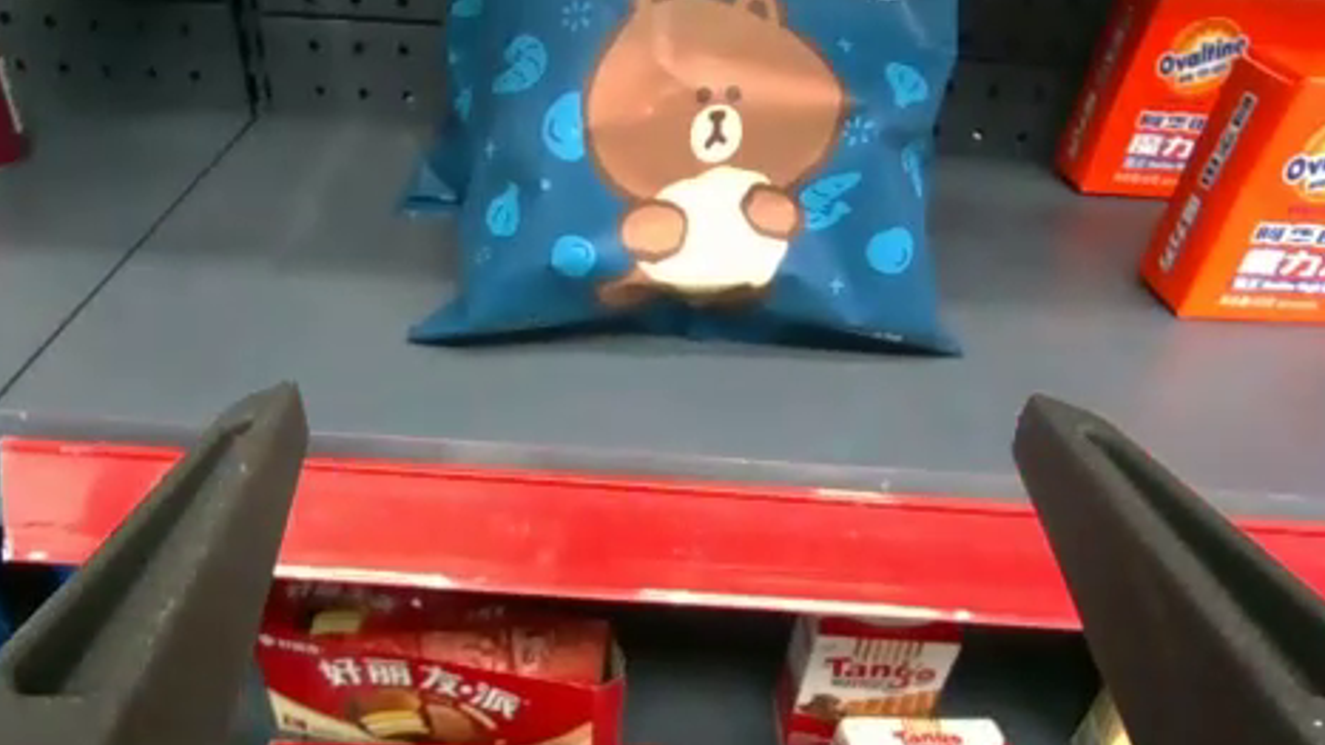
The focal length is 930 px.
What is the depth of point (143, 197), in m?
0.436
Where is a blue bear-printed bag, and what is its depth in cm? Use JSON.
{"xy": [709, 86], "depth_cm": 29.8}
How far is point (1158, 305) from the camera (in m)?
0.395
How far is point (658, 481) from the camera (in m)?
0.297
